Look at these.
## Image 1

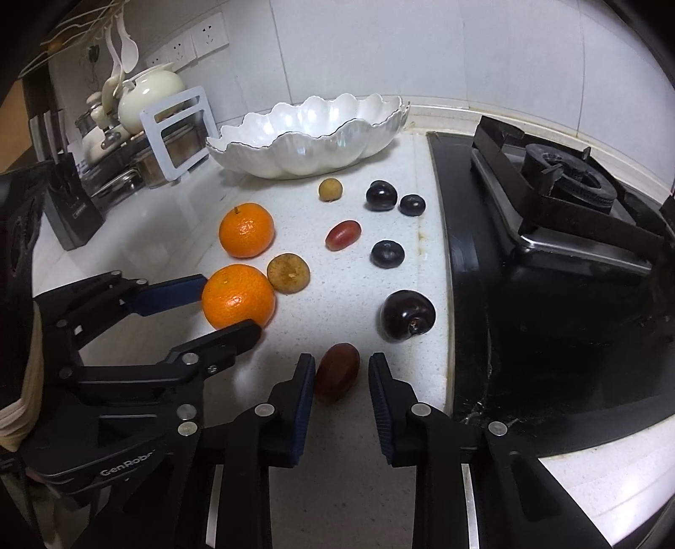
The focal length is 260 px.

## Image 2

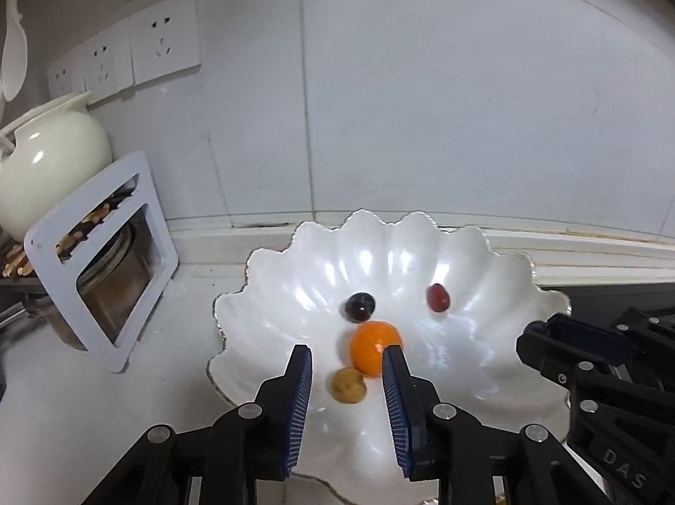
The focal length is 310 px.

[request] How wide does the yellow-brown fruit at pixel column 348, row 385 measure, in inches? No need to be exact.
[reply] 1 inch
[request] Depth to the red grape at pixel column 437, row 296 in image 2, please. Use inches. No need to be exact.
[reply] 12 inches
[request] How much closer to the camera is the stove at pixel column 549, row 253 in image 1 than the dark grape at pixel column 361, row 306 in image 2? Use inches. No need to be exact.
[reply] 5 inches
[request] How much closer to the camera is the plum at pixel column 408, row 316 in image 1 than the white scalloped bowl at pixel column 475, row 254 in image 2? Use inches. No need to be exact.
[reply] 7 inches
